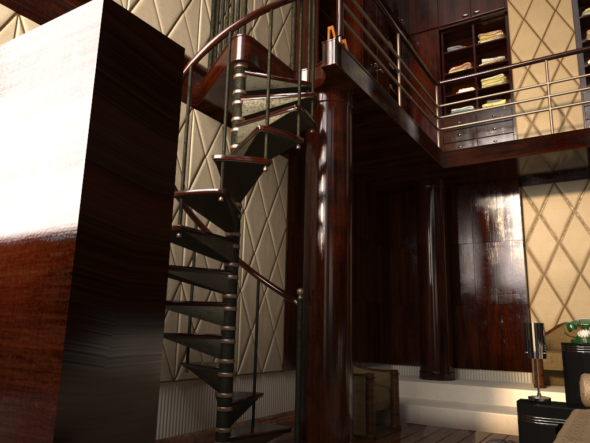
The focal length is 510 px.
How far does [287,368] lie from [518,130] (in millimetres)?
3318

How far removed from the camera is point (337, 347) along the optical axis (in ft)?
9.66

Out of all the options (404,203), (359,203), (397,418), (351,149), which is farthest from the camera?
(404,203)

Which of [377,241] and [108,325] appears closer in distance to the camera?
[108,325]

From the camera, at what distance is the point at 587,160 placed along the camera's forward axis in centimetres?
446

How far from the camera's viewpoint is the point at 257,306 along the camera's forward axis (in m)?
3.12

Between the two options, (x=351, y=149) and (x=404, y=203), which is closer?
(x=351, y=149)

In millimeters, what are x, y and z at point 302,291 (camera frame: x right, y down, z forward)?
(46, 408, 3003)

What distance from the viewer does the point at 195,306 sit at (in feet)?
8.80

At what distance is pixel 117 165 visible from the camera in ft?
4.42

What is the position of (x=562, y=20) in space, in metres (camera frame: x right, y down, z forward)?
(2.70, -2.03, 5.17)

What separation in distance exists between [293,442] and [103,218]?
2446 millimetres

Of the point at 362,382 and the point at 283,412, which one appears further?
the point at 283,412

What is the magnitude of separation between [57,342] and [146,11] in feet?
8.34

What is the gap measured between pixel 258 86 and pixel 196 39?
86cm

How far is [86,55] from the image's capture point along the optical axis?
4.43ft

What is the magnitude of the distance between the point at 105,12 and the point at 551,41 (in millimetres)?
5096

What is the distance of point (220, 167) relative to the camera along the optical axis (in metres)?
2.51

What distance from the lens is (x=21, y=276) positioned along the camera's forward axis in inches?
51.7

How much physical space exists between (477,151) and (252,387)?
284 cm

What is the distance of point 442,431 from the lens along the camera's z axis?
3721mm

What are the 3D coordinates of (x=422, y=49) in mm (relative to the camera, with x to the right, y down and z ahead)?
(1498, -2012, 5997)

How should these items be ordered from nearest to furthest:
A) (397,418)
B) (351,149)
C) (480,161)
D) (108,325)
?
(108,325) → (351,149) → (397,418) → (480,161)
